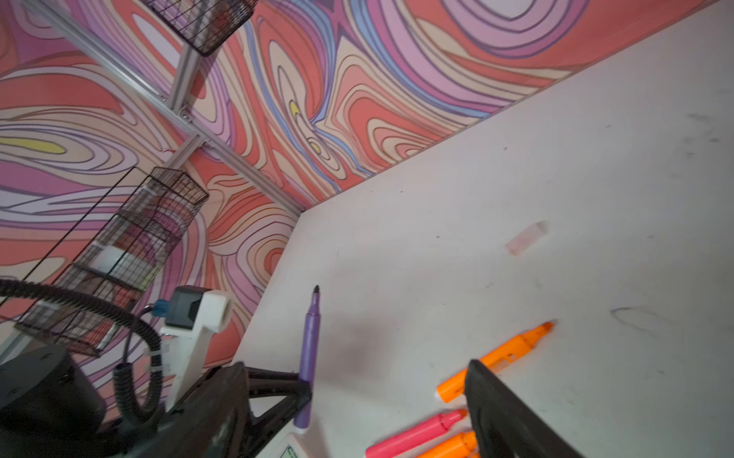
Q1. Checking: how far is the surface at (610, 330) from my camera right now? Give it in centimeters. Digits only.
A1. 20.0

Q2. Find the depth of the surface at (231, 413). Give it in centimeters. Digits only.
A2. 8.1

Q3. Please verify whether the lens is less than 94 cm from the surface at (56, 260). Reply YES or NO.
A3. YES

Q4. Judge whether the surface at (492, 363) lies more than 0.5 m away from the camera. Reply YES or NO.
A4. NO

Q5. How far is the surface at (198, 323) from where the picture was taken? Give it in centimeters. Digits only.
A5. 21.8

